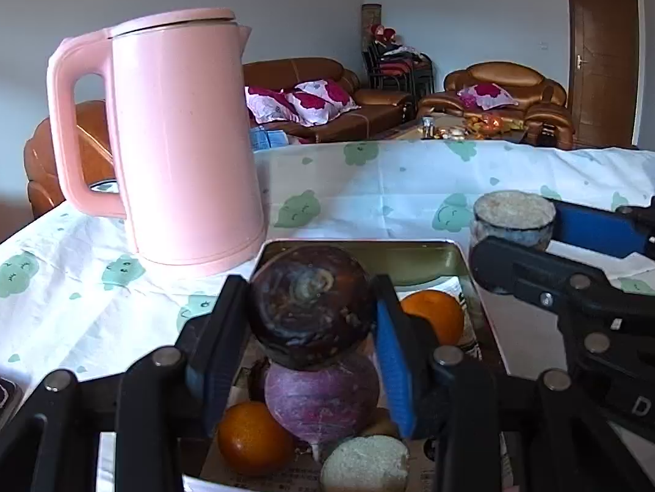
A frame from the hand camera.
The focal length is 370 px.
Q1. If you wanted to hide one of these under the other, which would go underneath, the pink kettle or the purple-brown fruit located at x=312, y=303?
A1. the purple-brown fruit

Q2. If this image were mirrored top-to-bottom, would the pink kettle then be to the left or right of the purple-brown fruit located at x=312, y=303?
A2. left

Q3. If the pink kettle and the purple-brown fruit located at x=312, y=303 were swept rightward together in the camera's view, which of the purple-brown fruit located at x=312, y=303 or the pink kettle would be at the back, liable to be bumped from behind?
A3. the pink kettle

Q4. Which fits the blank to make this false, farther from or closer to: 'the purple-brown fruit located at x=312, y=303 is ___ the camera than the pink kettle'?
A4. farther from

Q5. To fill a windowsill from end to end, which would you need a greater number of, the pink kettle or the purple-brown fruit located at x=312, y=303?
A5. the purple-brown fruit

